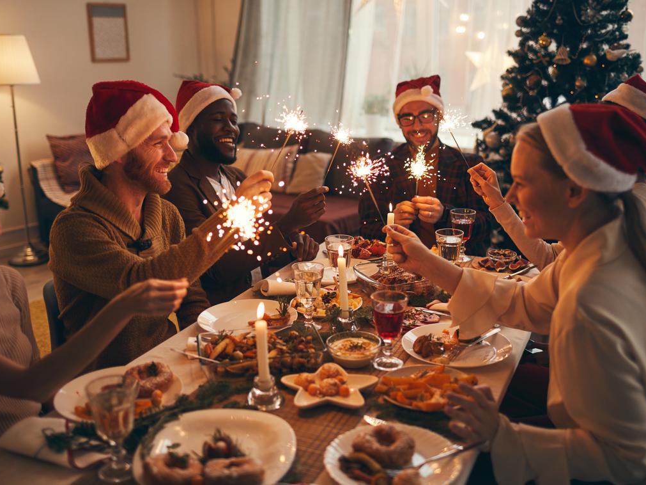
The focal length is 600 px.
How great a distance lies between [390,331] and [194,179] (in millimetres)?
1590

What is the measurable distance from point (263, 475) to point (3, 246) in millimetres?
5570

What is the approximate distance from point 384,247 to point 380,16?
3.93 m

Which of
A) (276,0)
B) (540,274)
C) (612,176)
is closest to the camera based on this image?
(612,176)

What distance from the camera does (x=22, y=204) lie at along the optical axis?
5985 millimetres

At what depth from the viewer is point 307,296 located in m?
1.97

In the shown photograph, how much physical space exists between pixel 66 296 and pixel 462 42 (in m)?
4.46

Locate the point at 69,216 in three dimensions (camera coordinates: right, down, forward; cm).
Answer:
(-85, -9, 202)

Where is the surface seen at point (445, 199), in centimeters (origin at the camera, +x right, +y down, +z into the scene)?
(68, -24, 328)

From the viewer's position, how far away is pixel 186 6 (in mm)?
7185

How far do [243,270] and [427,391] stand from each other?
1296mm

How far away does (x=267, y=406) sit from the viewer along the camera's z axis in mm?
1450

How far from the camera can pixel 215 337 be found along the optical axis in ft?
5.75

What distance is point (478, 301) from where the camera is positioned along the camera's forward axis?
5.84ft

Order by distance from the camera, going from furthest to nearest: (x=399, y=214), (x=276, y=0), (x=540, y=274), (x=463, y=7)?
1. (x=276, y=0)
2. (x=463, y=7)
3. (x=399, y=214)
4. (x=540, y=274)

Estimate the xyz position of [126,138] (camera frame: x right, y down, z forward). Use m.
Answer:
(-0.69, -0.37, 2.12)

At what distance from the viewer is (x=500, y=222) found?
232cm

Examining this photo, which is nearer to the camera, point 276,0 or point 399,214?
point 399,214

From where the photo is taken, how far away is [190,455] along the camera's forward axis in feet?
4.13

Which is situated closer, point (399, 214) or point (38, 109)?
point (399, 214)

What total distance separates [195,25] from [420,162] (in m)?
5.14

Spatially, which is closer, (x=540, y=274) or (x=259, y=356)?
(x=259, y=356)

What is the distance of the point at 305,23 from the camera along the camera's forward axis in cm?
627
